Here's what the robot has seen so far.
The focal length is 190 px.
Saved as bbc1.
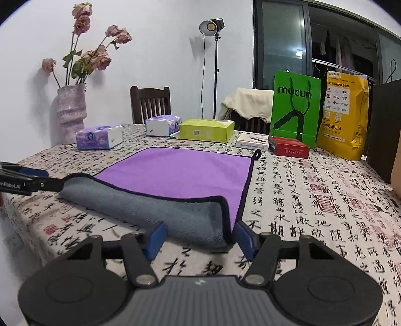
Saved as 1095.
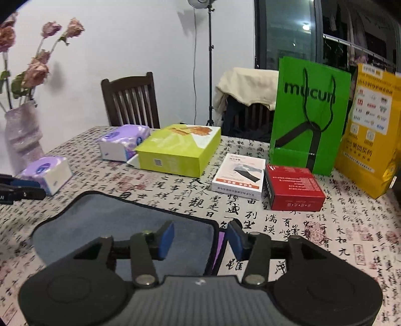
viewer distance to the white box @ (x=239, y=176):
368 mm
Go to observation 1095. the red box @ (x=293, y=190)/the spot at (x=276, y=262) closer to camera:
the spot at (x=276, y=262)
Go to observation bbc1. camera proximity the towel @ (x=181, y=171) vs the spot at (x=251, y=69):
the towel @ (x=181, y=171)
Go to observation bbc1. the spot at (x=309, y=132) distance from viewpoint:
583 mm
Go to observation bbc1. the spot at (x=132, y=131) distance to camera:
776 mm
